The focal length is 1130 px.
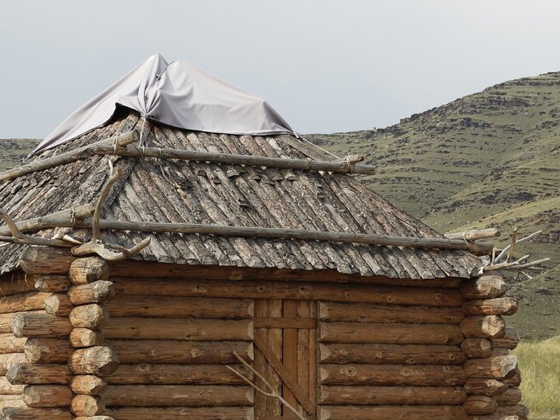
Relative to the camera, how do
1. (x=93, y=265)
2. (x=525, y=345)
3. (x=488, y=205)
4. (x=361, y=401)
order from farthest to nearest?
(x=488, y=205)
(x=525, y=345)
(x=361, y=401)
(x=93, y=265)

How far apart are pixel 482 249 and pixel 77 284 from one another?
5.78 m

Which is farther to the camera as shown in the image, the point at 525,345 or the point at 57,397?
the point at 525,345

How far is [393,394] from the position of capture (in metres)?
14.5

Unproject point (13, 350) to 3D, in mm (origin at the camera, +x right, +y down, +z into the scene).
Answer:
(-3152, 1663, 13139)

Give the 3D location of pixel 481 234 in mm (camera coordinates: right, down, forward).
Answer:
(2671, 329, 15103)

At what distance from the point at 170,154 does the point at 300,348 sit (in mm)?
3003

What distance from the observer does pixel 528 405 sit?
885 inches

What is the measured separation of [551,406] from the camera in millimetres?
22444

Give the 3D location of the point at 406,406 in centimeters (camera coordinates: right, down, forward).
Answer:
(165, 256, 1464)

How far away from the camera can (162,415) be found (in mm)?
12930

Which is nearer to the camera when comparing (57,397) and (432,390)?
(57,397)

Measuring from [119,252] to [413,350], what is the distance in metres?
4.74

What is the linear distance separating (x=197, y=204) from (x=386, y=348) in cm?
311

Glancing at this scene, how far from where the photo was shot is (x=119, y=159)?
1403cm

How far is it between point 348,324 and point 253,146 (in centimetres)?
298

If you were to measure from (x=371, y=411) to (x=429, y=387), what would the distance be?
992mm

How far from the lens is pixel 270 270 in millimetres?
13694

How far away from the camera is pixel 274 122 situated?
16241 millimetres

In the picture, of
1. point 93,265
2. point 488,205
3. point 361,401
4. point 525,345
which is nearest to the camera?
point 93,265

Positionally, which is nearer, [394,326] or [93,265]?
[93,265]

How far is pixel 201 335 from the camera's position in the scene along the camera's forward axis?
13.3 meters

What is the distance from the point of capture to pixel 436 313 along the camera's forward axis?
1500 centimetres
